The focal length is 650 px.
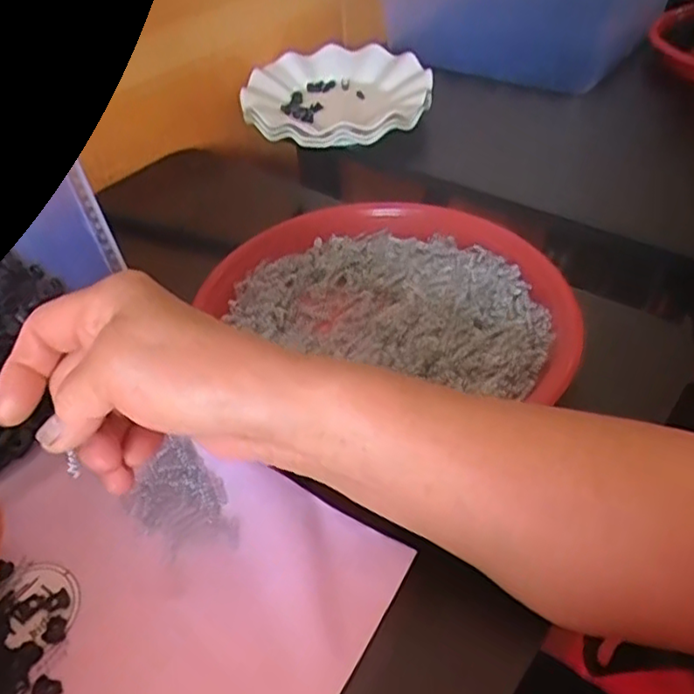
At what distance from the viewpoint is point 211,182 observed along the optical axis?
57.9 cm

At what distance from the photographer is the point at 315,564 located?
0.313m

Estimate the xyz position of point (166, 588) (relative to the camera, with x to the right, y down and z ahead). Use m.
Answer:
(-0.086, 0.115, 0.312)

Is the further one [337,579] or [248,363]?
[337,579]

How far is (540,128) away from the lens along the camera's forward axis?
0.730 metres

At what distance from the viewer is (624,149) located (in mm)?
743

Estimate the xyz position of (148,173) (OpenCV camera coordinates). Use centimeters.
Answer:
(-18.0, -15.7, 59.1)

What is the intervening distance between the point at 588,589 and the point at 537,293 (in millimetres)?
220

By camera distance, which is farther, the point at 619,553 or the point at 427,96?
the point at 427,96

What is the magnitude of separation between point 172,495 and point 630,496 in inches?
8.79

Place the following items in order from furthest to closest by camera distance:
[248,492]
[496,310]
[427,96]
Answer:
[427,96], [496,310], [248,492]

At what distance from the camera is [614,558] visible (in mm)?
257

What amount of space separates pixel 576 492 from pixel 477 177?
2.044 ft

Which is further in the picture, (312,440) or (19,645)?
(19,645)

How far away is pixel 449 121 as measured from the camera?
0.778m

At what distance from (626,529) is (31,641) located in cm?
25.9

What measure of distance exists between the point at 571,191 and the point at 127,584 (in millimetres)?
692

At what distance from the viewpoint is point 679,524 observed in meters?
0.253

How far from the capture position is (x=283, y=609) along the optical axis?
0.992 feet

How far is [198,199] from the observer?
1.880ft

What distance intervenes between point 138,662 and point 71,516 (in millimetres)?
89

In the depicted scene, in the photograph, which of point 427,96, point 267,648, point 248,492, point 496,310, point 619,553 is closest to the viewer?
point 619,553

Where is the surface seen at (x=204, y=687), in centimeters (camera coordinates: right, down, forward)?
(-6.2, 14.7, 28.2)
